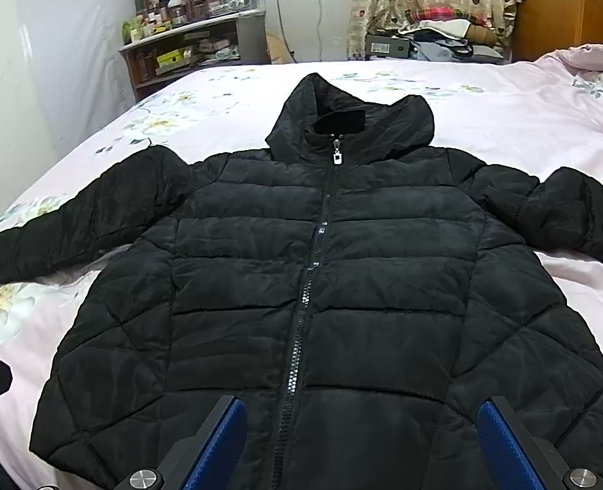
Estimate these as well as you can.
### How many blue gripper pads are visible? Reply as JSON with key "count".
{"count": 2}

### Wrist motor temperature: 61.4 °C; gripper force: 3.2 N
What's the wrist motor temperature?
The wrist motor temperature is 61.4 °C.

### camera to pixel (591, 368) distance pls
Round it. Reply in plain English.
The camera sees pixel (591, 368) at a depth of 18 cm.

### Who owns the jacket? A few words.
Can't tell from the photo

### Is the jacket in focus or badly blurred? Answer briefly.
Mostly in focus

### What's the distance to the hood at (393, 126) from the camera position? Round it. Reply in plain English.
Seen from the camera, the hood at (393, 126) lies at a depth of 52 cm.

